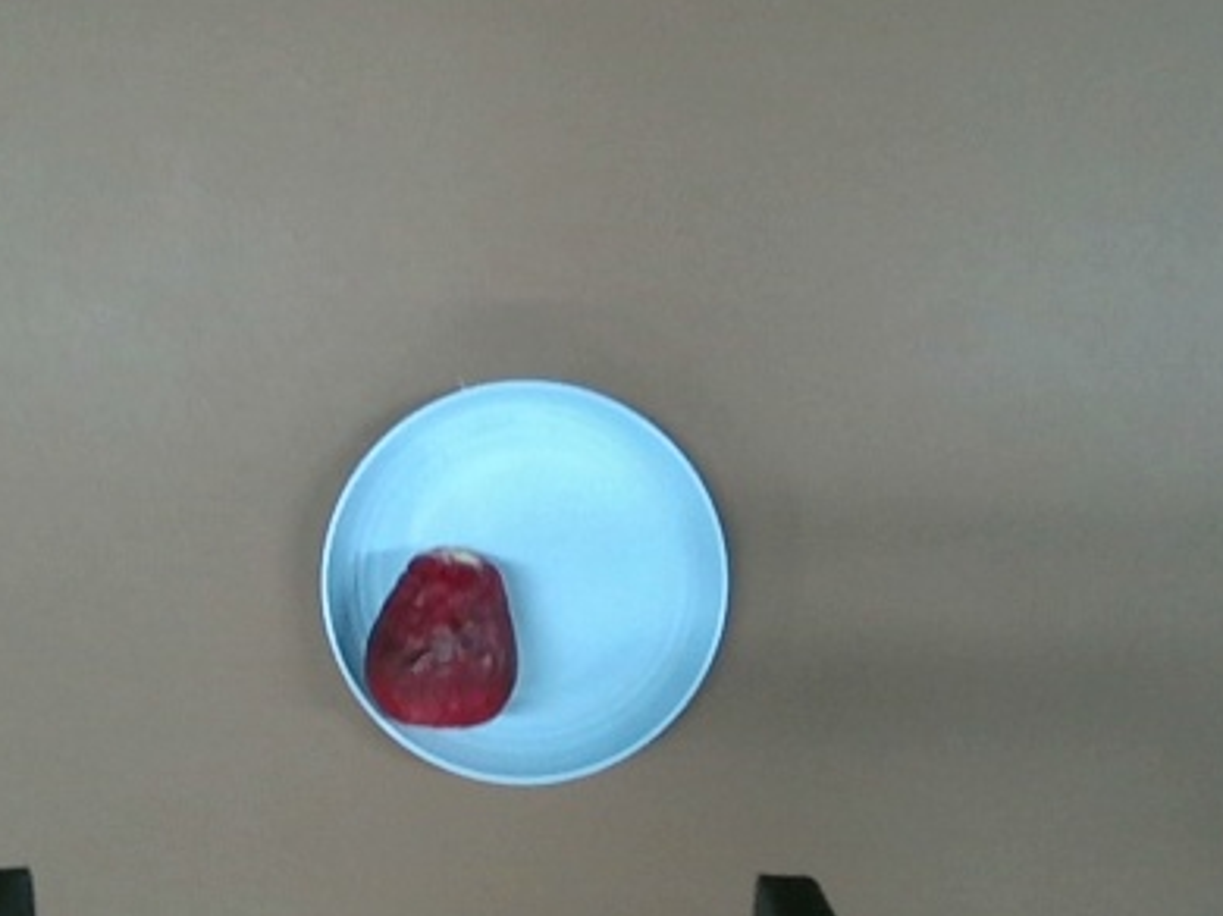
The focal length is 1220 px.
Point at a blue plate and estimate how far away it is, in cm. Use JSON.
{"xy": [603, 537], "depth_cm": 61.0}
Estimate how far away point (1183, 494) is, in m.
0.620
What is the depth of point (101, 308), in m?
0.609
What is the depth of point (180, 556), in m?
0.620
